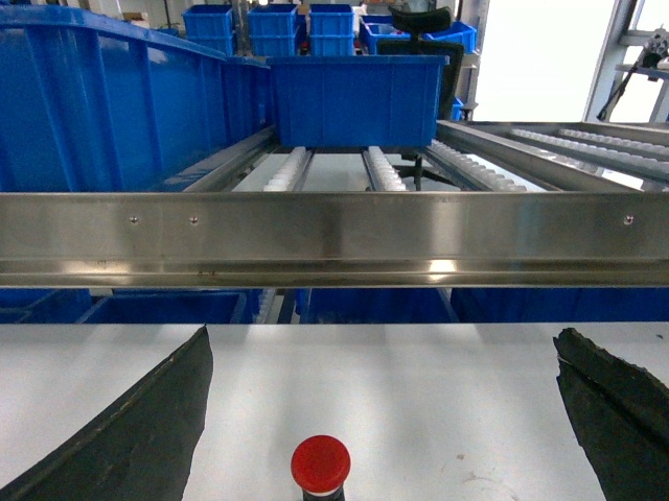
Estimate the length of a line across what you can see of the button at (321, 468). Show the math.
Actual size ≈ 3.7 cm
Opposite edges: (291, 468), (350, 468)
Size in the image = 350 - 291 = 59 px
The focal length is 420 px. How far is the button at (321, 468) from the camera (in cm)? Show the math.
Distance from the camera = focal length * actual size / size in the image = 420 * 3.7 / 59 = 26.3 cm
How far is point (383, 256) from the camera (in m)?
0.402
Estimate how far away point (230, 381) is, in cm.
41.8
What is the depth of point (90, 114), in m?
0.371
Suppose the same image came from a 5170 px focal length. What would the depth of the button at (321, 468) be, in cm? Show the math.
Distance from the camera = focal length * actual size / size in the image = 5170 * 3.7 / 59 = 324.2 cm
